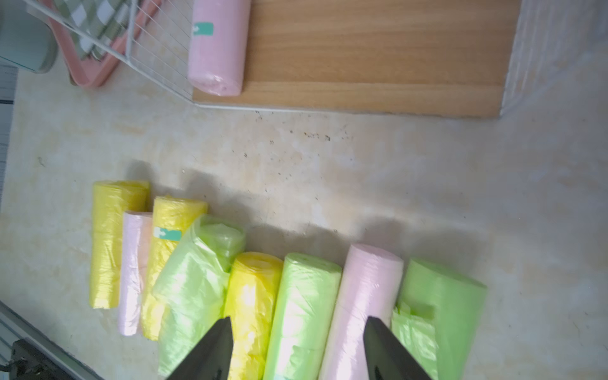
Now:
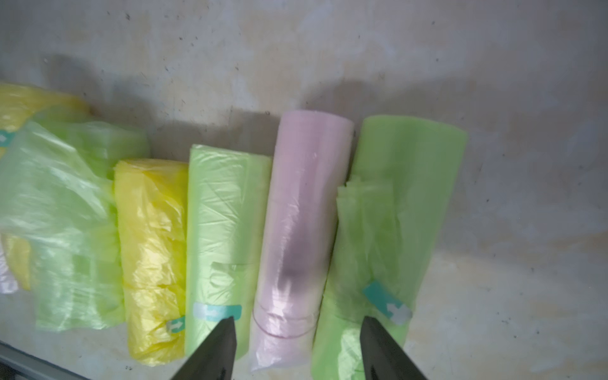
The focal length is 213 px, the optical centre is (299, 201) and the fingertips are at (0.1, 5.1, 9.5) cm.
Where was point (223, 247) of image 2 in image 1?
[302, 335]
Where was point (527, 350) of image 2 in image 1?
out of view
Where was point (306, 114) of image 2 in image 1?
[372, 257]
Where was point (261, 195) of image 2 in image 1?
[332, 298]
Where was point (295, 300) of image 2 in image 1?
out of view
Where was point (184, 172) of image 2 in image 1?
[277, 273]
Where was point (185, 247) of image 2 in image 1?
[271, 327]
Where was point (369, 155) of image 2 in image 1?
[416, 291]
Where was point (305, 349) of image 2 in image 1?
out of view
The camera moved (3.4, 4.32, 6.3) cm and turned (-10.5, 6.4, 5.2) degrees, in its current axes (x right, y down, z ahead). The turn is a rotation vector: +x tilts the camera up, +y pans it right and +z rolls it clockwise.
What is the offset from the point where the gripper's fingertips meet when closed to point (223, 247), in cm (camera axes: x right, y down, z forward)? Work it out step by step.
Match in image 1: (302, 335)
Lens distortion: small
Without the rotation = (302, 335) rotated by (10.5, -6.4, -5.2) degrees = (288, 286)
Disparity in x = 288 - 223 = 65 px
Pixels from centre = 288 - 299 = -11 px
Depth = (focal length * move right - pixels from centre * move ahead) / disparity = (213 * 3.4 - (-11) * 6.3) / 65 = (724.2 - (-69.3)) / 65 = 793.5 / 65 = 12.2 cm
Right of the camera ≈ -4.4 cm
Down from the camera ≈ 2.4 cm
Offset = (right, down, depth) - fingertips = (-4.4, 2.4, 12.2) - (0.1, 5.1, 9.5) = (-4.5, -2.7, 2.7) cm
Between the fingers? no
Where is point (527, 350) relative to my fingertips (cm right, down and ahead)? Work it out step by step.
Match in image 1: out of view, so can't triangulate
Estimated depth ≈ 13.6 cm
Right of the camera ≈ 14.6 cm
Down from the camera ≈ 8.8 cm
Offset = (right, down, depth) - fingertips = (14.6, 8.8, 13.6) - (0.1, 5.1, 9.5) = (14.5, 3.7, 4.1) cm
Between the fingers? no
